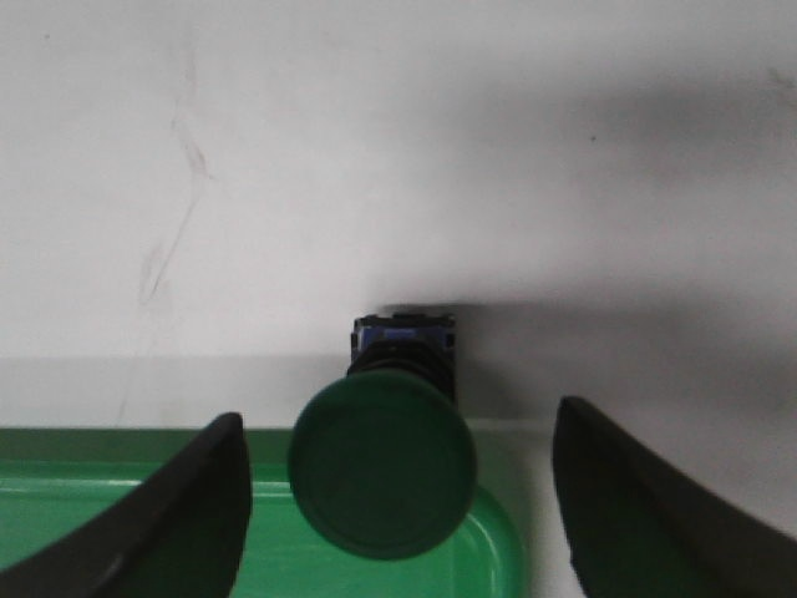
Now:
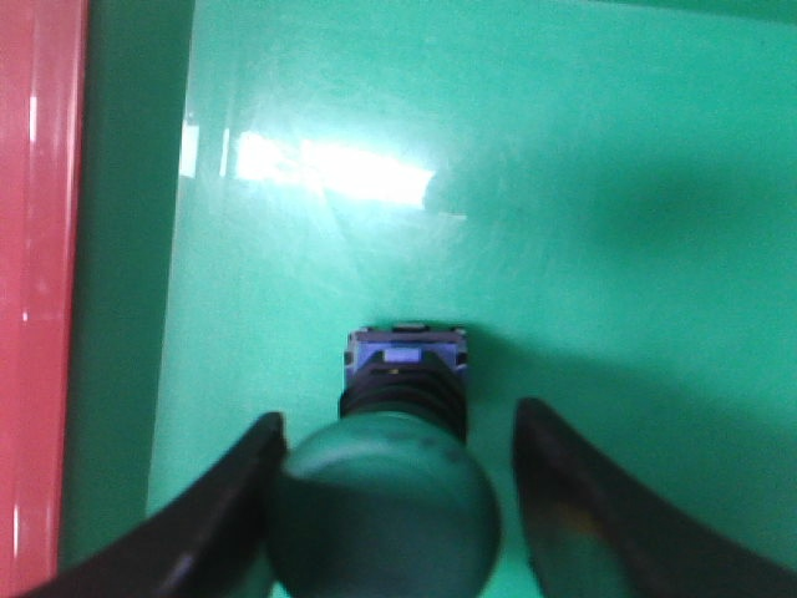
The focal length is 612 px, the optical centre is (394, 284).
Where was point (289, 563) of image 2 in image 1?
on the gripper
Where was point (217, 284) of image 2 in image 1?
out of view
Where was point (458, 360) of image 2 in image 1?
moved
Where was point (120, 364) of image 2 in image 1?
out of view
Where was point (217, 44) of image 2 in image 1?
out of view
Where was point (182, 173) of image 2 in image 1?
out of view
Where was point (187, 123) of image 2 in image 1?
out of view
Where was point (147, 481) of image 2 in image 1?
out of view
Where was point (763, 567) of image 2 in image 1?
on the gripper
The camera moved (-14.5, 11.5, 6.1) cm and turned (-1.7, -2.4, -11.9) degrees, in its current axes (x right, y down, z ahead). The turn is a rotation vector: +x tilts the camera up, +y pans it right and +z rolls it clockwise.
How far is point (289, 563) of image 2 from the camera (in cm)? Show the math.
In image 1: it moves with the camera, so can't triangulate
Depth by eye ≈ 9.4 cm
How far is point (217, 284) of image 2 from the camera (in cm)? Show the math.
In image 1: out of view, so can't triangulate
Depth by eye ≈ 18.4 cm
